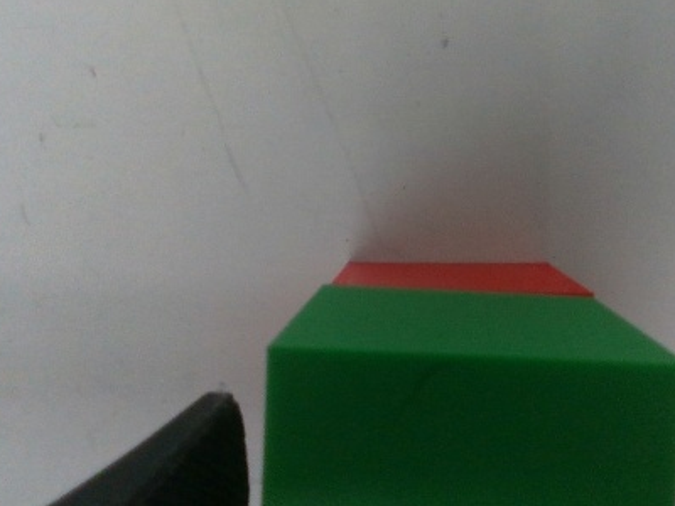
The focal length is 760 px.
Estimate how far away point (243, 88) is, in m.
0.17
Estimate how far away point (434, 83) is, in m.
0.18
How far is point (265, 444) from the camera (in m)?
0.10
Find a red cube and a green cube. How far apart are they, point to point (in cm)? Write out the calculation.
Red cube: at (464, 277), depth ≈ 16.7 cm
Green cube: at (473, 434), depth ≈ 10.0 cm
Gap across the image ≈ 1.9 cm
Depth gap = 16.7 - 10.0 = 6.7 cm
Straight-line distance = √(gap across the image² + depth gap²) = √(1.9² + 6.7²) = 7.0 cm
